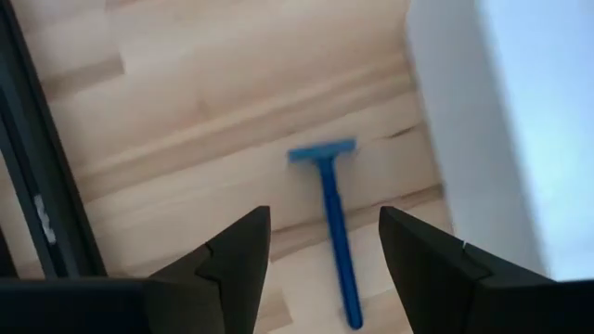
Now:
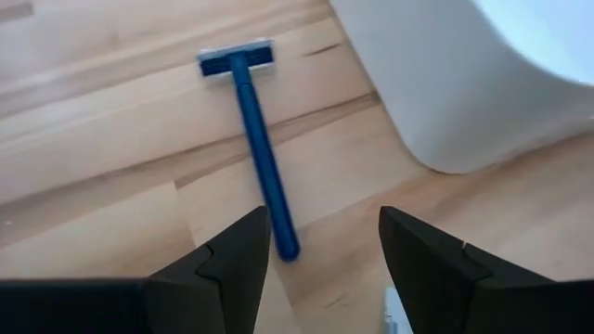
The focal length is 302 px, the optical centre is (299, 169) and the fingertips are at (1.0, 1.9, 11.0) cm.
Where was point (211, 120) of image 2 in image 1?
[296, 202]
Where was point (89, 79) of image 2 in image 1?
[187, 152]
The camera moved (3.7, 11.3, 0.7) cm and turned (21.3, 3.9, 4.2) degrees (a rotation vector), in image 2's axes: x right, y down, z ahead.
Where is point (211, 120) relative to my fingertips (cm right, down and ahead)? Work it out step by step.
Match in image 1: (296, 202)
Lens distortion: small
Corrected for the turn = (296, 202) rotated by (-21.3, -3.9, -4.2) degrees = (281, 328)
Disparity in y = 328 − 120 = 208 px
Pixels from centre = 328 − 169 = 159 px
Depth = (focal length × move down − pixels from centre × move ahead) ÷ disparity = (302 × 11.3 − 159 × 0.7) ÷ 208 = (3412.6 − 111.3) ÷ 208 = 3301.3 ÷ 208 = 15.9 cm
Right of the camera = (x − centre x) × depth ÷ focal length = (211 − 299) × 15.9 ÷ 302 = -4.6 cm
Down from the camera = (y − centre y) × depth ÷ focal length = (120 − 169) × 15.9 ÷ 302 = -2.6 cm
From the fingertips = (right, down, depth) − fingertips = (-4.6, -2.6, 15.9) − (1.0, 1.9, 11.0) = (-5.6, -4.5, 4.9) cm
Between the fingers? no
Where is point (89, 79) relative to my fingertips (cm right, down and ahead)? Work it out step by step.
Match in image 1: (187, 152)
Lens distortion: small
Corrected for the turn = (187, 152) rotated by (-21.3, -3.9, -4.2) degrees = (159, 279)
Disparity in y = 279 − 79 = 200 px
Pixels from centre = 279 − 169 = 110 px
Depth = (focal length × move down − pixels from centre × move ahead) ÷ disparity = (302 × 11.3 − 110 × 0.7) ÷ 200 = (3412.6 − 77) ÷ 200 = 3335.6 ÷ 200 = 16.7 cm
Right of the camera ≈ -11.8 cm
Down from the camera ≈ -5.1 cm
From the fingertips = (right, down, depth) − fingertips = (-11.8, -5.1, 16.7) − (1.0, 1.9, 11.0) = (-12.8, -7.0, 5.7) cm
Between the fingers? no
